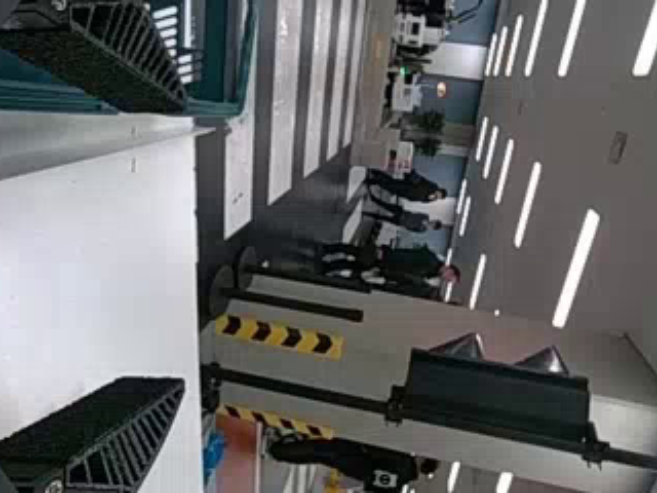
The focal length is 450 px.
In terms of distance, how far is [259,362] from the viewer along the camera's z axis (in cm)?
282.3

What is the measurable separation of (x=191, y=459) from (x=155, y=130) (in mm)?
614

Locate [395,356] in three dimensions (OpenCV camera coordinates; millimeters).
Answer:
(399, 651, 2623)

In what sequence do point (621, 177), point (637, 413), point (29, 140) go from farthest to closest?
point (621, 177)
point (637, 413)
point (29, 140)

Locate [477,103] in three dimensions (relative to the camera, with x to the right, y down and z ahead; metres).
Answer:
(4.322, -4.144, 12.615)

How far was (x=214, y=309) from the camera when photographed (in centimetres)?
267.7

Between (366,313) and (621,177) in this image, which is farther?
(621,177)

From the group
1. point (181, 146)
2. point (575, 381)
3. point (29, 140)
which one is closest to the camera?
point (29, 140)

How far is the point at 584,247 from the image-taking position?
3971 mm

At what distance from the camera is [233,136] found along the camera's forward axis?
8.411 ft

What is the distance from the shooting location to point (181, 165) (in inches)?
25.44

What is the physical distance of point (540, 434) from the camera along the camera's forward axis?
5.474 ft

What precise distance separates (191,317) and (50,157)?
40.2cm

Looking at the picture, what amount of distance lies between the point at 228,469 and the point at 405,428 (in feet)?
5.334

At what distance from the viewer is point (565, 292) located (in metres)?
4.194

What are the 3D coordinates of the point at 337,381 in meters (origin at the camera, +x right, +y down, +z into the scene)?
(0.061, 0.826, 2.738)

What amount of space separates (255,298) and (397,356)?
2.949 ft

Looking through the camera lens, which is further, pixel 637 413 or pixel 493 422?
pixel 637 413

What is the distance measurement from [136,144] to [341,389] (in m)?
2.460

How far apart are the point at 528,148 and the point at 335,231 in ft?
10.815

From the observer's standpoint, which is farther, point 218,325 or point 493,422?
point 218,325

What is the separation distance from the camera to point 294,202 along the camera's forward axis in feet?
13.484

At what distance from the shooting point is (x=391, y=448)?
2.816m
